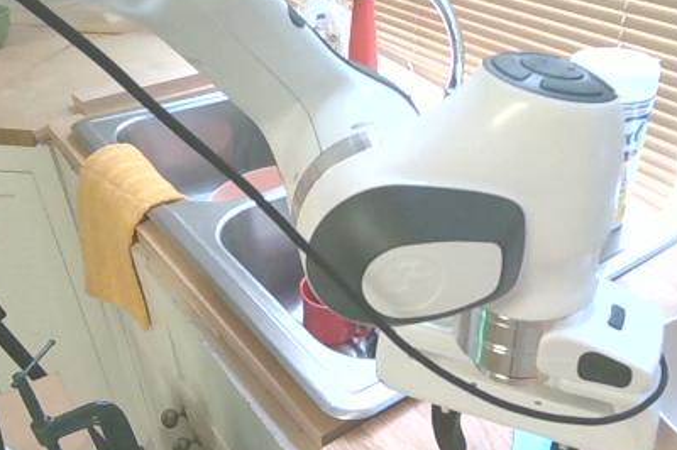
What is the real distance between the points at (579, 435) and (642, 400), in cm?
6.2
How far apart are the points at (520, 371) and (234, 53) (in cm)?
24.3
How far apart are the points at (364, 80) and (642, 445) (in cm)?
28.5
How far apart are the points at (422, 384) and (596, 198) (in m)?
0.203
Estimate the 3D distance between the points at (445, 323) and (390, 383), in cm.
7.8
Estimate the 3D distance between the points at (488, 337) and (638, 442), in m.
0.125
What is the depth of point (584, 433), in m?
0.441
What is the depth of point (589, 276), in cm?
37.6
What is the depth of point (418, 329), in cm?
45.1
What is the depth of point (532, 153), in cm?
31.5
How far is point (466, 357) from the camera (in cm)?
45.1
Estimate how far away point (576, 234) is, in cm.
34.2
